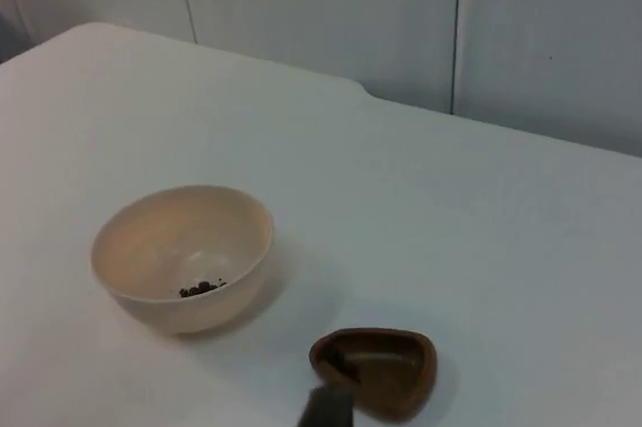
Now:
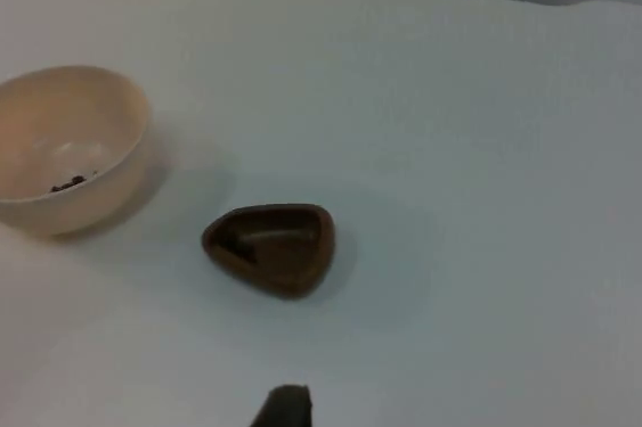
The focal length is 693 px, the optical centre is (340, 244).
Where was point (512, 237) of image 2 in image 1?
[617, 386]
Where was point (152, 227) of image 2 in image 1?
[265, 336]
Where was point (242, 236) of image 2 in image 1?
[348, 355]
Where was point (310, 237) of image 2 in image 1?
[413, 364]
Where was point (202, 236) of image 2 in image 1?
[310, 350]
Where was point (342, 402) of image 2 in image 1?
out of view
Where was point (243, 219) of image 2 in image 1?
[350, 338]
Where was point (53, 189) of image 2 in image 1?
[181, 292]
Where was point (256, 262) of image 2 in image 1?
[359, 381]
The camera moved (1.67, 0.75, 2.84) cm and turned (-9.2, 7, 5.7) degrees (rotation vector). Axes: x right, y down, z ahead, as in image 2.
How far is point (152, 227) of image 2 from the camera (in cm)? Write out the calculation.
Same point in image 1: (265, 336)
Lens distortion: small
Corrected for the turn = (265, 336) rotated by (9.2, -7, -5.7) degrees = (183, 236)
Disparity in x = 183 − 152 = 31 px
Pixels from centre = 183 − 340 = -157 px
Depth = (focal length × move right − pixels from centre × move ahead) ÷ disparity = (693 × 1.67 − (-157) × 2.84) ÷ 31 = (1157.31 − (-445.88)) ÷ 31 = 1603.19 ÷ 31 = 51.7 cm
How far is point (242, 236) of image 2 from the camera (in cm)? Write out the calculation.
Same point in image 1: (348, 355)
Lens distortion: small
Corrected for the turn = (348, 355) rotated by (9.2, -7, -5.7) degrees = (269, 246)
Disparity in x = 269 − 242 = 27 px
Pixels from centre = 269 − 340 = -71 px
Depth = (focal length × move right − pixels from centre × move ahead) ÷ disparity = (693 × 1.67 − (-71) × 2.84) ÷ 27 = (1157.31 − (-201.64)) ÷ 27 = 1358.95 ÷ 27 = 50.3 cm
